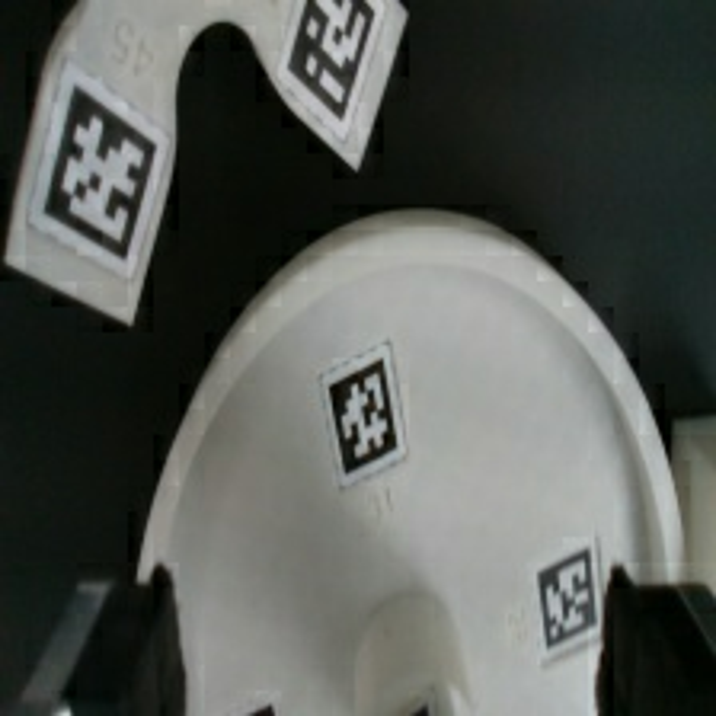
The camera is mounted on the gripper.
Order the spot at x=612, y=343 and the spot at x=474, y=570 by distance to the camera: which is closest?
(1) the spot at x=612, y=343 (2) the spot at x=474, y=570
1
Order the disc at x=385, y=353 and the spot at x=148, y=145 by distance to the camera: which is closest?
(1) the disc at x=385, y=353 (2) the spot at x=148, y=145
2
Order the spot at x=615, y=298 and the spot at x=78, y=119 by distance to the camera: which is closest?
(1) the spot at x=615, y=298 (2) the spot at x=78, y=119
2
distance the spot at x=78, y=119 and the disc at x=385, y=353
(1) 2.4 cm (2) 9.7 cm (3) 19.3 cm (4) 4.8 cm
2
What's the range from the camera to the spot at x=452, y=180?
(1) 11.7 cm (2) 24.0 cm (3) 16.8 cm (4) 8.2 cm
3
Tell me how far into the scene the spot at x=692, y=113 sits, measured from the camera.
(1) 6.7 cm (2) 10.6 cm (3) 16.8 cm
3
